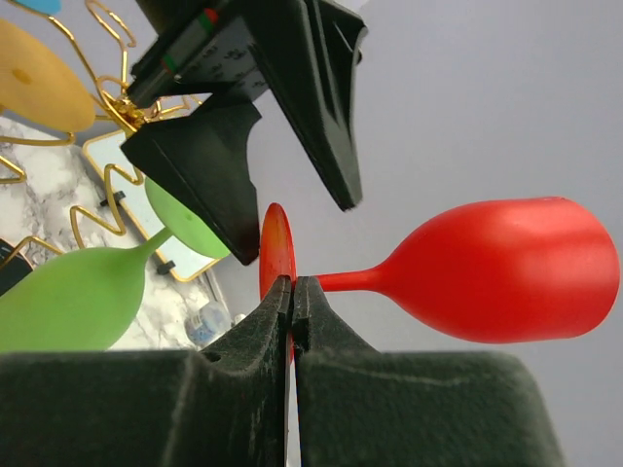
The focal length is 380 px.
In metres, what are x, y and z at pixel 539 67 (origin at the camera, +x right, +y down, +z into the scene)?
(0.349, -0.258, 0.583)

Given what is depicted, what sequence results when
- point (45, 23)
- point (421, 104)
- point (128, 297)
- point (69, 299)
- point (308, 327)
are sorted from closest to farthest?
point (308, 327)
point (69, 299)
point (128, 297)
point (45, 23)
point (421, 104)

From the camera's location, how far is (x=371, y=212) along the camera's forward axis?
69.8 cm

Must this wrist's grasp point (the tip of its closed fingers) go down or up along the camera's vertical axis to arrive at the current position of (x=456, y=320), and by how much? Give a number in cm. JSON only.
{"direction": "down", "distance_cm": 2.3}

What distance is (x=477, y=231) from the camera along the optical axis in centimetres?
18.1

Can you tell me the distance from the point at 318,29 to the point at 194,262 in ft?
1.993

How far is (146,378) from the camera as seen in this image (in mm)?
33

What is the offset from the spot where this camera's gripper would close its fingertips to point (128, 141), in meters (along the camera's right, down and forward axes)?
(-0.074, -0.059, 0.018)

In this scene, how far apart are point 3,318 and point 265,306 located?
0.249 meters

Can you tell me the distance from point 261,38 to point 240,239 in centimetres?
8.2

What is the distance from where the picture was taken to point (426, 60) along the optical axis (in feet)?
2.208

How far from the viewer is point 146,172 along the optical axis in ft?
0.557

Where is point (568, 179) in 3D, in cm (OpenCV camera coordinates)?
(37.2, -8.1, 55.1)

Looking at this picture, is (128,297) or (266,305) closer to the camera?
(266,305)

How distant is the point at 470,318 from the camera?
18.5 cm

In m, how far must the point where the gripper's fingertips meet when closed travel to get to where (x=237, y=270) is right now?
0.678

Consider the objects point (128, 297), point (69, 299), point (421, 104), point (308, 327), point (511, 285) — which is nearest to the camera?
point (308, 327)

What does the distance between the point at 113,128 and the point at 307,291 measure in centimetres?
74.7

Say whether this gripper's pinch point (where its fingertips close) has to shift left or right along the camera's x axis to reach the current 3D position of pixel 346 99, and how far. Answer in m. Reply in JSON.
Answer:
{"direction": "right", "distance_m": 0.021}

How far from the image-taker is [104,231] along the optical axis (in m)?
0.620

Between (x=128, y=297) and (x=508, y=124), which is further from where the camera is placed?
(x=508, y=124)

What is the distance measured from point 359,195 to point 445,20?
0.664 meters

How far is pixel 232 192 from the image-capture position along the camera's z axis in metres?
0.182

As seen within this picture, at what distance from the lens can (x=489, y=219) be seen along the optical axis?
0.606 ft

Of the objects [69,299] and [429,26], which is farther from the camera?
[429,26]

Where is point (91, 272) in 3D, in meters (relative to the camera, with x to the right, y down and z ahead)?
(-0.151, 0.026, 0.258)

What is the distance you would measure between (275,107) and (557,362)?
0.695 m
